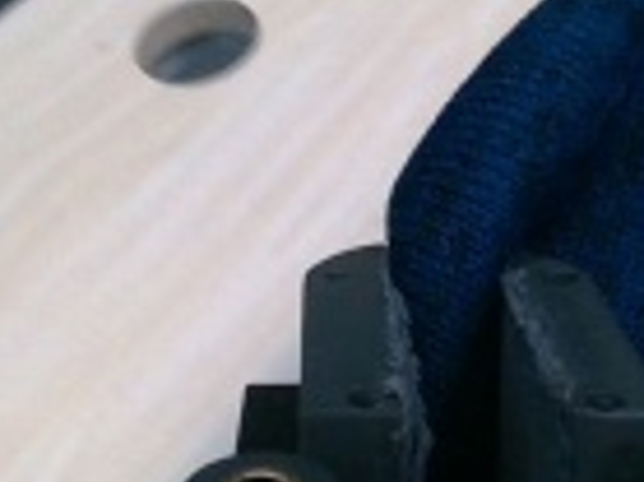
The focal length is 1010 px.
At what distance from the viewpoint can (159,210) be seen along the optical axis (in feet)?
1.153

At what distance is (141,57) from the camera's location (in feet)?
1.341

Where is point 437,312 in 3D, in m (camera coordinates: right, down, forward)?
(0.011, 0.007, 0.095)

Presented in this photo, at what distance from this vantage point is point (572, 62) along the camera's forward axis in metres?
0.099

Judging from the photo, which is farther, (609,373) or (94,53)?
(94,53)

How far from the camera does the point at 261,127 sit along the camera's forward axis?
14.48 inches

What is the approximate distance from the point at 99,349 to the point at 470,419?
0.796 ft

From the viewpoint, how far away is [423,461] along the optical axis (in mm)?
92

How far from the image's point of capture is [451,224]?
95 millimetres

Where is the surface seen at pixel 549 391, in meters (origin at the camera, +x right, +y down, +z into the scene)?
(0.018, 0.012, 0.077)

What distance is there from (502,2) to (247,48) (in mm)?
103

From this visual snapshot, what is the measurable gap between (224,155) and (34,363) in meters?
0.098

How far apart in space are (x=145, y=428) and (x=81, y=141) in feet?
0.416

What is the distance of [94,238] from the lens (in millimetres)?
349

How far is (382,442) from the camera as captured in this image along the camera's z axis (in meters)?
0.076

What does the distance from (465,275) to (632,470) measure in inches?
1.10

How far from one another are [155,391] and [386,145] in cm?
11.7

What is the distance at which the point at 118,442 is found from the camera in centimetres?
30.0

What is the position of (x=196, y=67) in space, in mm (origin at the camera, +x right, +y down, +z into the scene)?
(-50, -70, 410)

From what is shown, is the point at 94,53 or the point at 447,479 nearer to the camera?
the point at 447,479
